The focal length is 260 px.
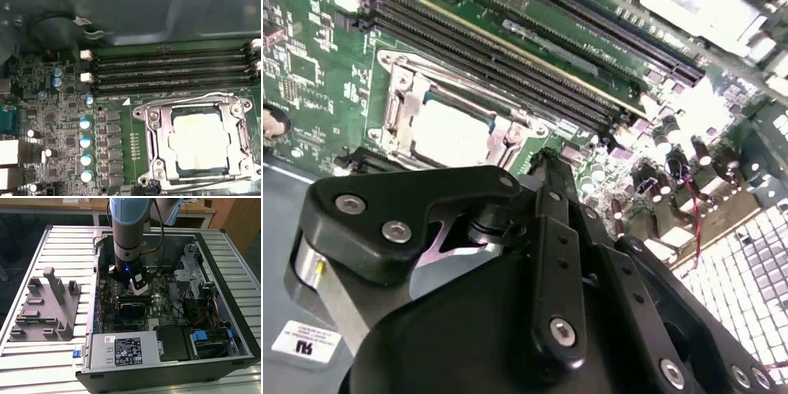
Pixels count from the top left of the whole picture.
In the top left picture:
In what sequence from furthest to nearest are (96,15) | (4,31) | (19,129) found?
(19,129), (96,15), (4,31)

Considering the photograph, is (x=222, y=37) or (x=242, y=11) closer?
(x=242, y=11)

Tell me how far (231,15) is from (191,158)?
0.389ft

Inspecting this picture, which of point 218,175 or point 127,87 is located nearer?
point 218,175

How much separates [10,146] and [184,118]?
0.444 feet

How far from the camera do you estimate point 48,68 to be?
234 mm

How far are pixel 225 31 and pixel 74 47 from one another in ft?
0.449

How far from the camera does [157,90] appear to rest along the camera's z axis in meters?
0.227

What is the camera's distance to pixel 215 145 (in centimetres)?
21.0

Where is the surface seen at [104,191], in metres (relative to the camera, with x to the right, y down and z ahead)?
(-0.021, 0.075, 0.208)

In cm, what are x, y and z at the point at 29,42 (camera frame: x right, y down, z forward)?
(-8.2, -4.5, 20.8)

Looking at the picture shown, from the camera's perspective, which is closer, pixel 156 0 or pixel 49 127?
pixel 156 0

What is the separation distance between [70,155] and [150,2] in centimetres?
13.6

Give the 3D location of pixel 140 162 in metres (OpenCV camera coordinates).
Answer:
(0.008, 0.053, 0.214)

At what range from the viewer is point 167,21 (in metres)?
0.210

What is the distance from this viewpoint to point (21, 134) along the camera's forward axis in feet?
0.717

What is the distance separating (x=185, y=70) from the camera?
232 mm

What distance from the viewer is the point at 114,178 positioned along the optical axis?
20.4 cm

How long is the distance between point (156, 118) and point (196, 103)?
0.122 ft

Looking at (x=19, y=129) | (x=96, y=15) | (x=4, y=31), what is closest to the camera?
(x=4, y=31)

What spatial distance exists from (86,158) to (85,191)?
27 millimetres

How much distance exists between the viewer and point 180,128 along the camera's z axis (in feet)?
0.699

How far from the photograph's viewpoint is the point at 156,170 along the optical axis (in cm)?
20.8
